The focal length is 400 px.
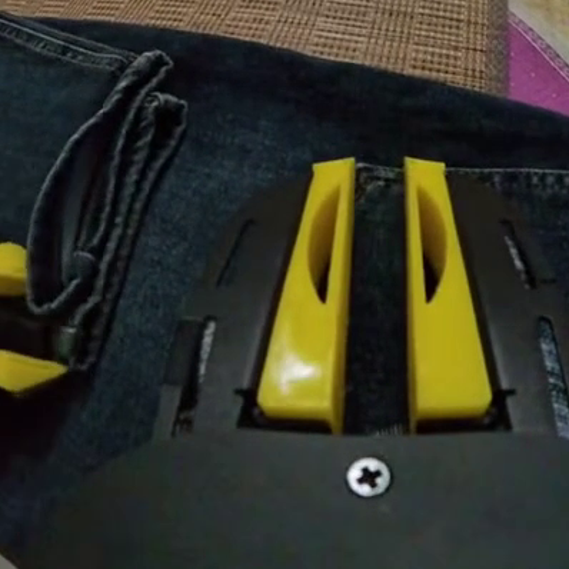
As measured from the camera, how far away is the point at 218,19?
10.15 inches

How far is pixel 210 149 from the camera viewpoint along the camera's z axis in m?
0.216

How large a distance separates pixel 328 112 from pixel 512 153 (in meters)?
0.105

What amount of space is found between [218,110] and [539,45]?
0.244 metres

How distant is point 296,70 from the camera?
20.8cm

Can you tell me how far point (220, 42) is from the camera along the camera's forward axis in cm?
22.0

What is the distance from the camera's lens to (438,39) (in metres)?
0.226

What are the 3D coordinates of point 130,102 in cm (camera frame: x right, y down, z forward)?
(-9.9, -10.3, 22.4)

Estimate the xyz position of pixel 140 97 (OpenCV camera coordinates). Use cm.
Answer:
(-9.2, -10.6, 22.3)

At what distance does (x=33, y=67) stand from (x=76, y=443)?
0.853ft

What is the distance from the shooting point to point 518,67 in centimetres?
21.8

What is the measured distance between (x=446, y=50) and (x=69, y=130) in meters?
0.261

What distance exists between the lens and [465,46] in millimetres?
222

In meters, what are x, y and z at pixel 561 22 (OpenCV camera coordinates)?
(0.223, -0.205, 0.223)

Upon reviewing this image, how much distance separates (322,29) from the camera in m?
0.242

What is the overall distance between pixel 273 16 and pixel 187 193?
15.5 centimetres

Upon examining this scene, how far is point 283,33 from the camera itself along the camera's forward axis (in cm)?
24.5

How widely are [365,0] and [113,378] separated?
294 mm
